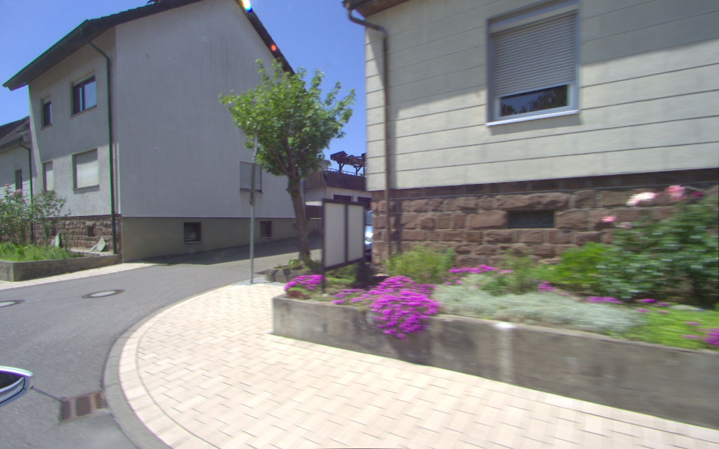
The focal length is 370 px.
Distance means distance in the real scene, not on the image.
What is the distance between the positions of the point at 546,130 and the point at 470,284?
96.4 inches

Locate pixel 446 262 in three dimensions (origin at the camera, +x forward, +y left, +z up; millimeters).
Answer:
(4813, -1134, -396)

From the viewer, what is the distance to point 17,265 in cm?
1032

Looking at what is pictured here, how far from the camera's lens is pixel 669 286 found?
3.28 meters

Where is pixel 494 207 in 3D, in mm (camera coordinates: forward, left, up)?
(5562, -2043, 353)

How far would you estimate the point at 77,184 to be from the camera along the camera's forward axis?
573 inches

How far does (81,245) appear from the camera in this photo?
14433 mm

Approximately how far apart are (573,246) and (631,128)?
1563 millimetres

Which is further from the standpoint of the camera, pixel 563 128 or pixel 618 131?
pixel 563 128

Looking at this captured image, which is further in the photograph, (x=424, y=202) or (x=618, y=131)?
(x=424, y=202)

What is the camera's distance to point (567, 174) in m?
5.00

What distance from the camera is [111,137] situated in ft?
41.4

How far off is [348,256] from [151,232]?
10.7m

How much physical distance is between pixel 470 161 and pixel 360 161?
956 inches

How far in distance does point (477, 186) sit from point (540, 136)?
108 centimetres

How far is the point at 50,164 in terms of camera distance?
53.2 ft

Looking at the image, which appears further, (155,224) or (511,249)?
(155,224)

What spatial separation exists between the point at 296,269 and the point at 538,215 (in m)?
4.89

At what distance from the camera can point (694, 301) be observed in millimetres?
3393

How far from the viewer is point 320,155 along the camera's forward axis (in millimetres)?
9967

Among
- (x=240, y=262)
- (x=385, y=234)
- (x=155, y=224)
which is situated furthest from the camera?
(x=155, y=224)

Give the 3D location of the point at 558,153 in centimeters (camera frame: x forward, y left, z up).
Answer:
(506, -273, 103)

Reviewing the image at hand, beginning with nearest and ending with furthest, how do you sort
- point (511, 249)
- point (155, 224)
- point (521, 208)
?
point (511, 249) < point (521, 208) < point (155, 224)
